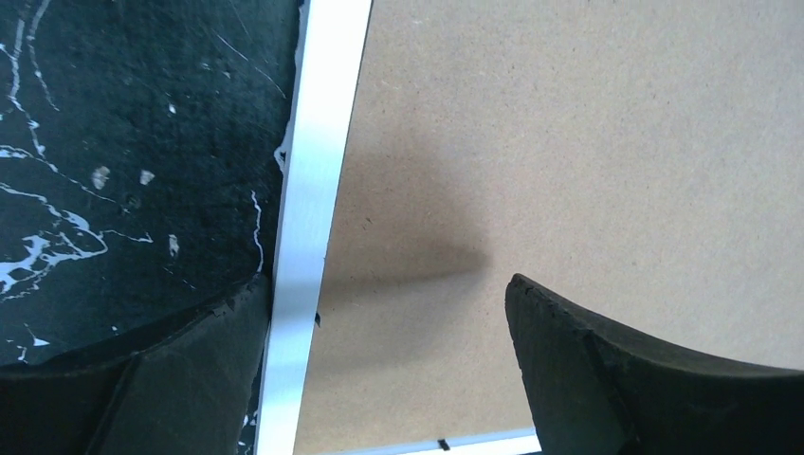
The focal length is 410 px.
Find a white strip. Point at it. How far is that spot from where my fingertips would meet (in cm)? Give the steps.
Where the fingertips would meet: pixel (388, 280), depth ≈ 14.9 cm
White strip: pixel (333, 66), depth ≈ 11.7 cm
Ahead = object depth - fingertip depth = 11.7 - 14.9 = -3.2 cm
Right of the fingertips ≈ -1.5 cm
Down from the fingertips ≈ -6.5 cm
Straight-line distance = √(ahead² + right² + down²) = √((-3.2)² + (-1.5)² + (-6.5)²) = 7.4 cm
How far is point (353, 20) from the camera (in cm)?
11.3
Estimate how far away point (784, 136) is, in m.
0.18
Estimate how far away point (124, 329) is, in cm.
14.2
